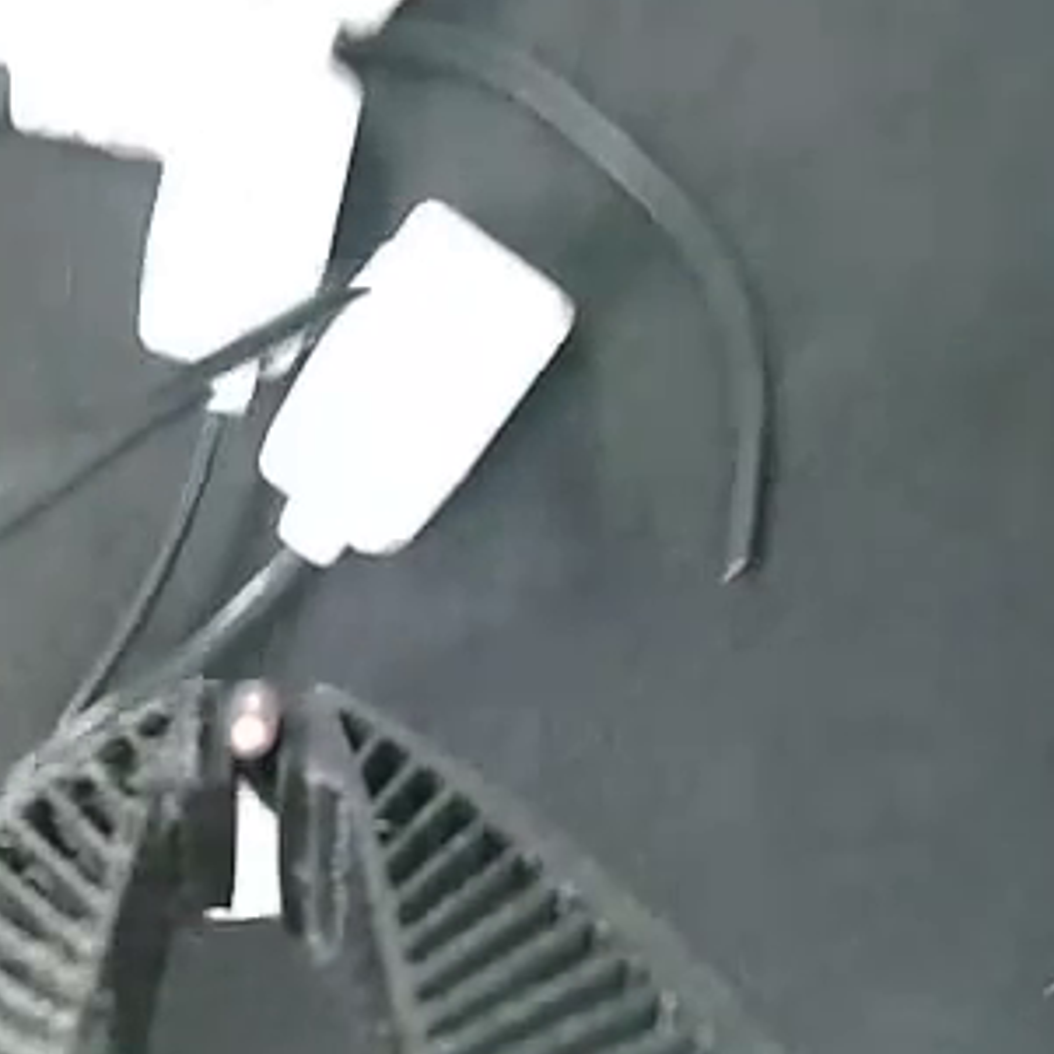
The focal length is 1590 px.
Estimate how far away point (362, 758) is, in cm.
12.2
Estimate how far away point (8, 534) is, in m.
0.293
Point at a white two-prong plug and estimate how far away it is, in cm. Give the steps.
Location: (407, 383)
Edge pixels: (320, 340), (481, 458)
Size in the image = √((481 − 320)² + (458 − 340)²) = 200 px
True size ≈ 3.3 cm
Depth = focal length × true size / size in the image = 1590 × 3.3 / 200 = 26.2 cm
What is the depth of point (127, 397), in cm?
28.6
